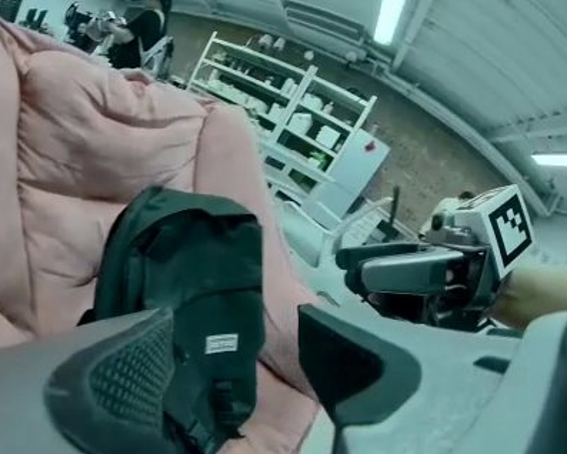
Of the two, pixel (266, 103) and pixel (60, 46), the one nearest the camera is pixel (60, 46).
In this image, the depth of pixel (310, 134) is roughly 11ft.
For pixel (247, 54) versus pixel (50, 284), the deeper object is pixel (247, 54).
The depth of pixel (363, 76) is 10ft.
